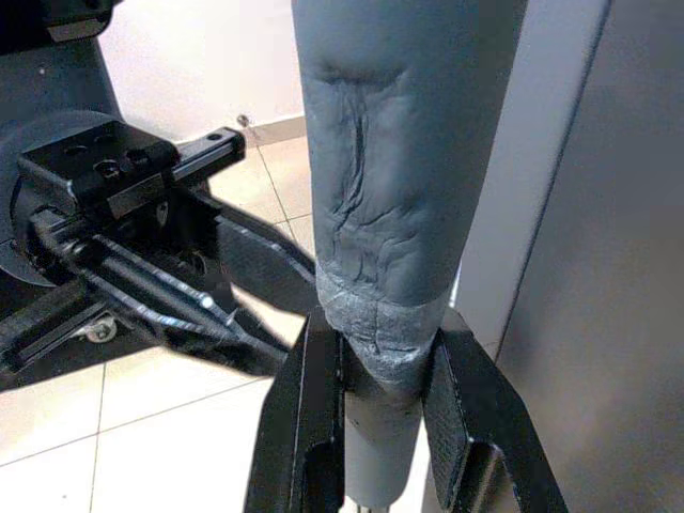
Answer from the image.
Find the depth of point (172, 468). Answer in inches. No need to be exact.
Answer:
34 in
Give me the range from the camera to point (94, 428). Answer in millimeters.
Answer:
935 mm
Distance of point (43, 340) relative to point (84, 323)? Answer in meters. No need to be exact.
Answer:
0.01 m
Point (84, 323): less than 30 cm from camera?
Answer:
yes
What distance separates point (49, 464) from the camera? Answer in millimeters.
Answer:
907 mm
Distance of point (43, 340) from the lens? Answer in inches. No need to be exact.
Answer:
5 in
